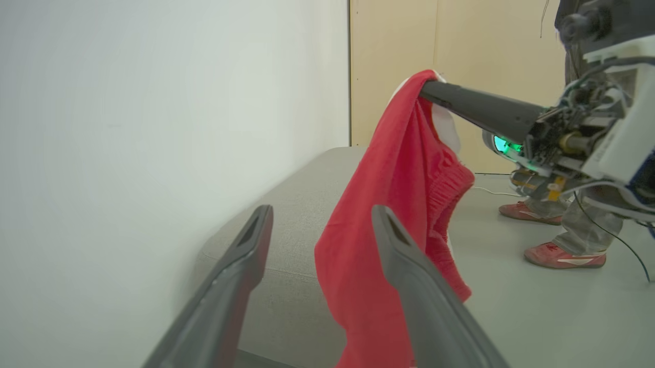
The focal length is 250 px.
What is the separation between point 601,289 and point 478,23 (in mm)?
1372

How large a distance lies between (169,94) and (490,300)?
3.499 ft

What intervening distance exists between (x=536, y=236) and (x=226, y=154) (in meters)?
1.320

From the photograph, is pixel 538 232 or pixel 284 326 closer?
pixel 284 326

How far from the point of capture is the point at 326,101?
54.51 inches

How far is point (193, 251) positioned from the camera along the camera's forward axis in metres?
0.610

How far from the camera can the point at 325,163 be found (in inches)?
43.10

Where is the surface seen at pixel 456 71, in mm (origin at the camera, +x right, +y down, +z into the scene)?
(786, -641, 1505)

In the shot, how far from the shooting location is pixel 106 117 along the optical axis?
412 mm

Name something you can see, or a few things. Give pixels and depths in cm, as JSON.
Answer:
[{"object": "pale wooden panel", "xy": [460, 62], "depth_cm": 147.8}]

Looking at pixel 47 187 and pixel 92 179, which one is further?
pixel 92 179

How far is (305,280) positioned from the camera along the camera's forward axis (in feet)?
1.493

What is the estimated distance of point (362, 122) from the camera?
5.794ft

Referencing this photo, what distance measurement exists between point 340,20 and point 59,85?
1.504m

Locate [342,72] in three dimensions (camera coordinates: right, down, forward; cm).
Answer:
(10.3, -67.3, 161.4)

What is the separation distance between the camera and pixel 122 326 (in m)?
0.460

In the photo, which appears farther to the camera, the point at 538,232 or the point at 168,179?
the point at 538,232

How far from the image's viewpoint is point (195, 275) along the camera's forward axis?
1.800 feet
